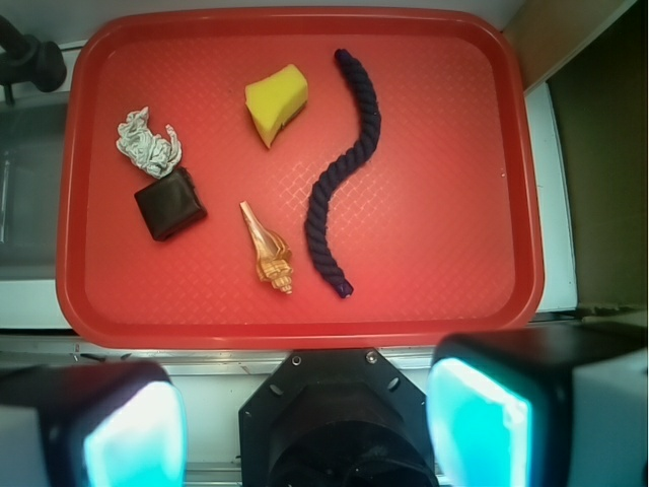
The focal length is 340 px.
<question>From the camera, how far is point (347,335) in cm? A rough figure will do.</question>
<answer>27 centimeters.</answer>
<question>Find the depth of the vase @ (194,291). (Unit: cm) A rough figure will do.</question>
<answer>I'd need a view that shows the vase, and this one doesn't.</answer>
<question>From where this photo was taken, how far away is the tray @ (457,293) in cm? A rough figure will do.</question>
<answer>29 centimeters.</answer>
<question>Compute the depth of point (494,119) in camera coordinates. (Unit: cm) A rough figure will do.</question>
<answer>30 centimeters.</answer>
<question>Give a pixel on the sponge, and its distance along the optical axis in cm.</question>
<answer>(276,103), 27 centimeters</answer>
